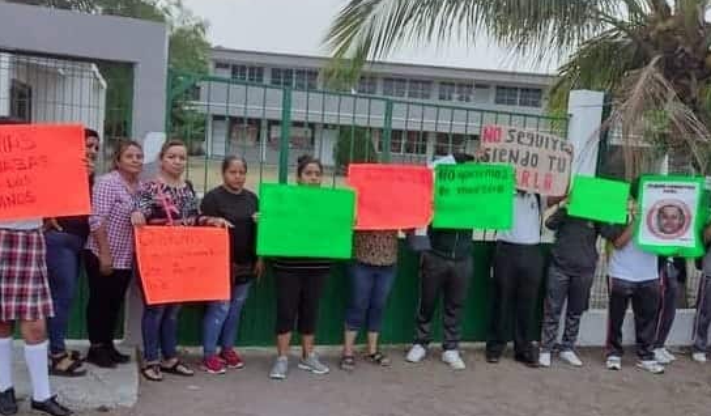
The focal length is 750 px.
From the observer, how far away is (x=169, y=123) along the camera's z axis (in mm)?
5329

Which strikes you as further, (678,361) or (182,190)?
(678,361)

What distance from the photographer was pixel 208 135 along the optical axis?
5461mm

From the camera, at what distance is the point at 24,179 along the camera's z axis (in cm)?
412

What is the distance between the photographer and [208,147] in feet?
17.8

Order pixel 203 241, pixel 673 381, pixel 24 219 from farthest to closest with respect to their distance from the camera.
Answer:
pixel 673 381 → pixel 203 241 → pixel 24 219

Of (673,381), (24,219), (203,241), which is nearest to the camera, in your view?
(24,219)

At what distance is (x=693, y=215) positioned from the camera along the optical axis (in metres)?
6.11

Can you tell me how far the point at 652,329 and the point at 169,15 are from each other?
2892cm

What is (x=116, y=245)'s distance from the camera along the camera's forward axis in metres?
4.74

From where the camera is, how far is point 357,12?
6.42m

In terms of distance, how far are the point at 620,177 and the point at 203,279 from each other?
3.64 meters

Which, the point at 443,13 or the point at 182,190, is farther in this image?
the point at 443,13

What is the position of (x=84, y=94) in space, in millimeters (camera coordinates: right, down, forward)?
(-1966, -820, 5460)

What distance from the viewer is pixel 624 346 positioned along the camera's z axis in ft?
22.0

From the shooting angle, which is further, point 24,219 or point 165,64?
point 165,64

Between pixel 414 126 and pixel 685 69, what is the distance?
258 cm

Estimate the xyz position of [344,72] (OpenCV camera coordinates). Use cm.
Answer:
(-10, -117, 648)

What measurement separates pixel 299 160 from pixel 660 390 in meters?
3.22

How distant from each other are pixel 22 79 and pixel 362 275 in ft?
9.24

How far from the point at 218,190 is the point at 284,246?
58cm

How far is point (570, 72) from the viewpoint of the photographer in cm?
815

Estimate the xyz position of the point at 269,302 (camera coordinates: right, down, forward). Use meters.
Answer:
(-0.66, 0.73, 5.79)
